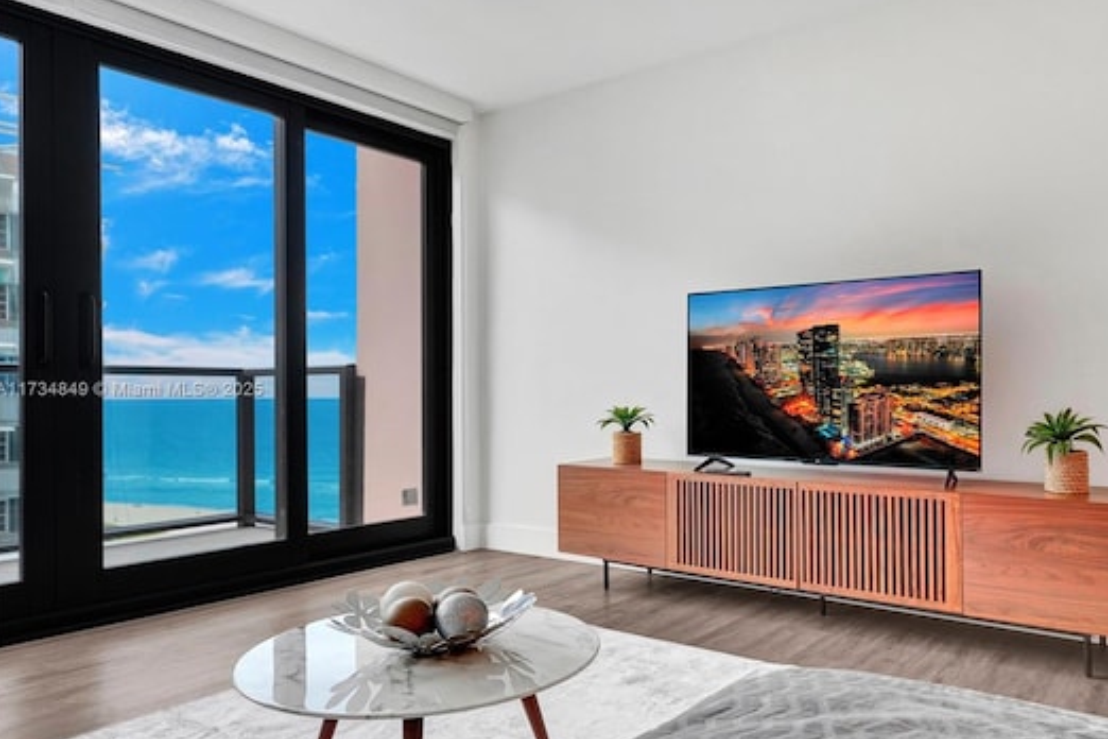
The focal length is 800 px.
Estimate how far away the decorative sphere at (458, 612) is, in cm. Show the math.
Endpoints: (434, 614), (489, 614)
Actual span ≈ 11.1 cm
Span in pixels = 489 - 434 = 55 px
Distance = focal length · actual span / span in pixels = 800 · 11.1 / 55 = 161.5 cm
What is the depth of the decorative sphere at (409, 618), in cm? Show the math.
Endpoints: (384, 619), (435, 619)
Actual span ≈ 10.4 cm
Span in pixels = 435 - 384 = 51 px
Distance = focal length · actual span / span in pixels = 800 · 10.4 / 51 = 163.1 cm
